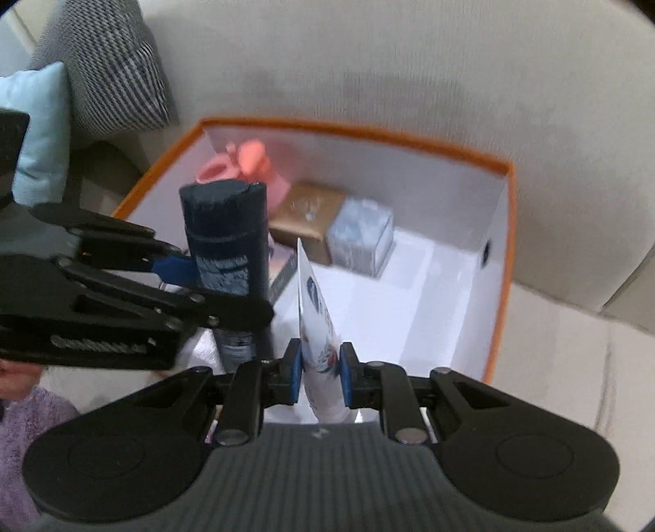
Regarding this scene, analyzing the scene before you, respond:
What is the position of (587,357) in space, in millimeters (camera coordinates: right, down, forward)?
(231, 66, 199)

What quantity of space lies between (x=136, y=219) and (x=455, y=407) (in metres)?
0.299

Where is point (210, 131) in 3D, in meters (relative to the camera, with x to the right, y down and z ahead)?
(-0.123, -0.158, 0.278)

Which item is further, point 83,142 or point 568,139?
point 83,142

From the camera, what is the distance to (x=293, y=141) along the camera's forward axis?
0.248 m

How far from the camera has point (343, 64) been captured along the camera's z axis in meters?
0.197

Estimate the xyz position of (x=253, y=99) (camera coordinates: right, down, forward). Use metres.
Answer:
(-0.072, -0.176, 0.251)

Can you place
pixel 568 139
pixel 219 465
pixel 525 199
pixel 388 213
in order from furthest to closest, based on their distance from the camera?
pixel 388 213 → pixel 525 199 → pixel 568 139 → pixel 219 465

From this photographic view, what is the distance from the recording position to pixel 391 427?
0.203 ft

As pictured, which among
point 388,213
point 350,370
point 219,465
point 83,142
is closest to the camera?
point 219,465

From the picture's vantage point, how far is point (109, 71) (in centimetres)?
21.4

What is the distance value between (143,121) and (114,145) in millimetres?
183

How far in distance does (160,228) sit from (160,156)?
0.571ft

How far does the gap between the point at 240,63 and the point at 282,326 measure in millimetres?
250

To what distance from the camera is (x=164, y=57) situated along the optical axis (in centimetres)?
23.8

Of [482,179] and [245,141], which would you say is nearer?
[482,179]

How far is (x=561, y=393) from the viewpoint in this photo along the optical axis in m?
0.191

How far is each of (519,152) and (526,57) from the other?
0.075 meters

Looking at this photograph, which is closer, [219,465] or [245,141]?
[219,465]

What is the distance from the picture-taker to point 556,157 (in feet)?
0.554

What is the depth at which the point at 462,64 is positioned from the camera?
0.526ft

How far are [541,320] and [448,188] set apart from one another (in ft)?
0.481

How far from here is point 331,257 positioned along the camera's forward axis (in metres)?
0.277
